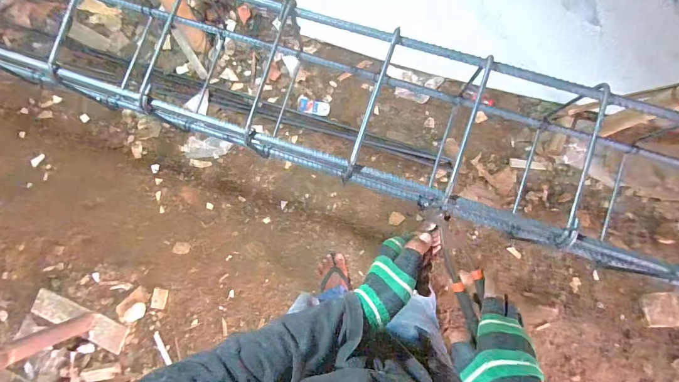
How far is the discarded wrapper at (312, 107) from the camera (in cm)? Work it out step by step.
Opposite edges: (298, 103), (330, 110)
Real span: about 13.7 cm
Span in the image = sqrt((330 - 298)^2 + (110 - 103)^2) = 33 px
Focal length: about 350 px
Depth = focal length * real span / span in the image = 350 * 13.7 / 33 = 145.3 cm
